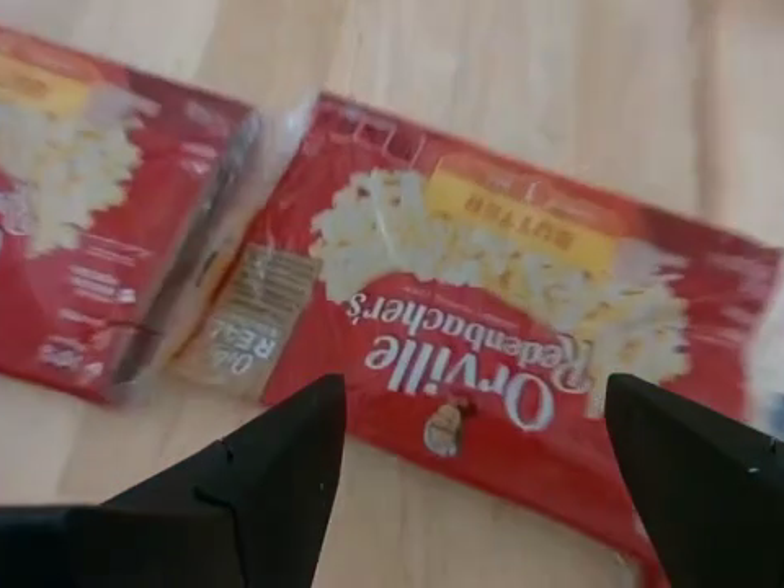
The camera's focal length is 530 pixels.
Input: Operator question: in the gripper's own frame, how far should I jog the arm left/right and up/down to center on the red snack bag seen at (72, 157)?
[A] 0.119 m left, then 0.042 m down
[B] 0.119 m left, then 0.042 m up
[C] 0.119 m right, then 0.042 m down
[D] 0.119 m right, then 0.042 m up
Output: [B]
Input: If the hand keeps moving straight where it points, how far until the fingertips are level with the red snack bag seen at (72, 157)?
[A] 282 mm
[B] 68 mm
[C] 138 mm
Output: [B]
